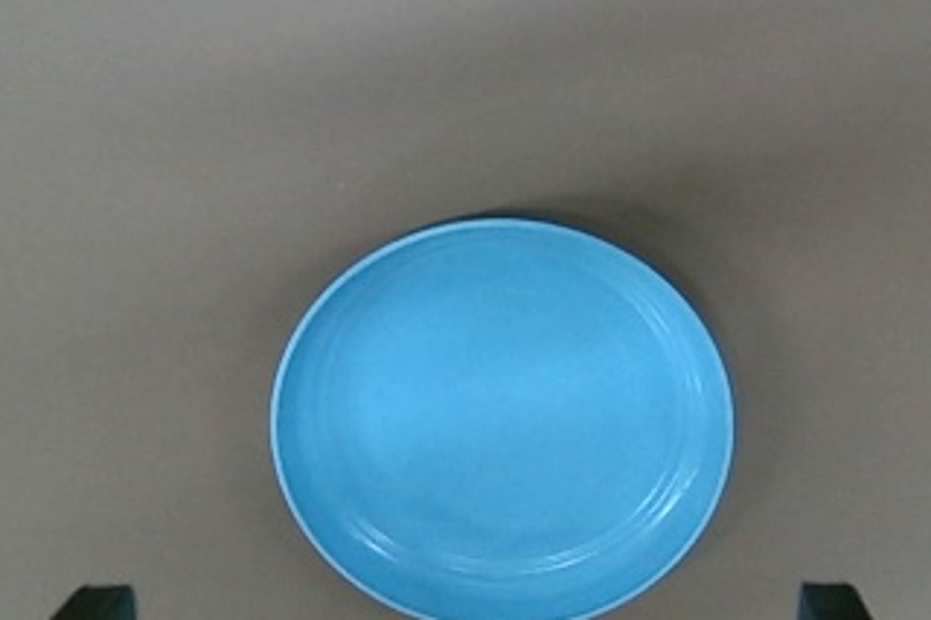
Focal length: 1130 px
Measured from the fingertips, the blue plate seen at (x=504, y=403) is 33.6 centimeters away.
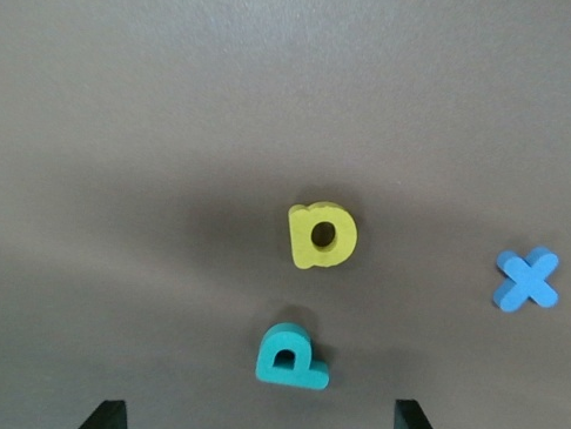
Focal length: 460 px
Measured from the fingertips, the yellow letter is 7.5 centimeters away.
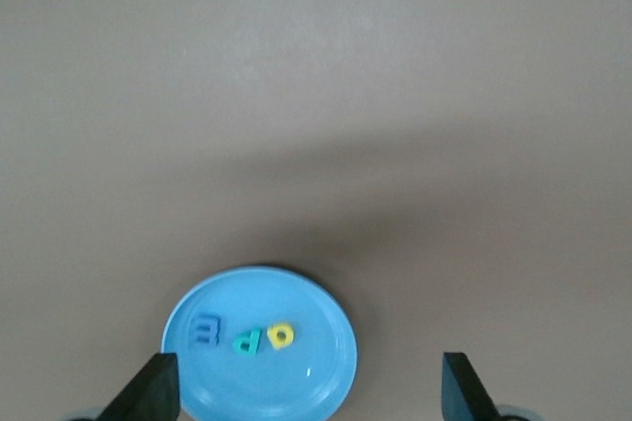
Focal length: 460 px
Measured from the fingertips, the blue plate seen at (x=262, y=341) is 33.4 centimeters away.
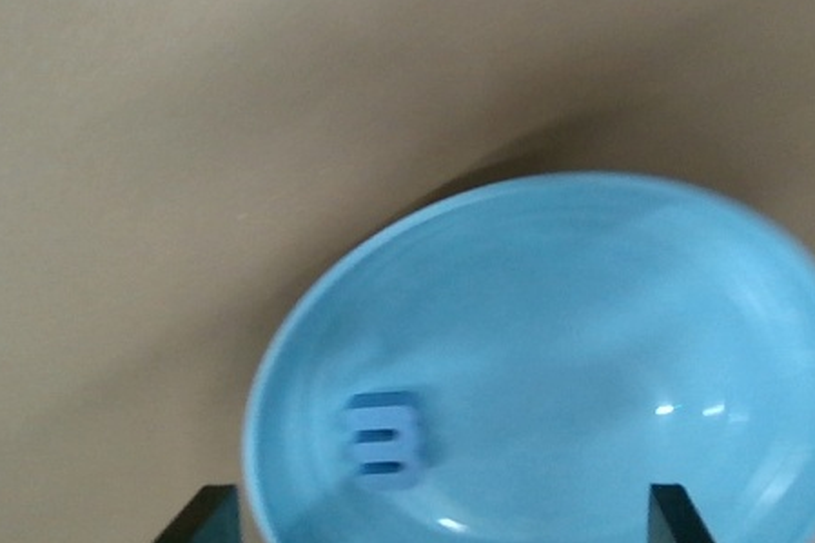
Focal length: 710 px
Measured from the fingertips, the blue plate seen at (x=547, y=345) is 7.5 centimeters away.
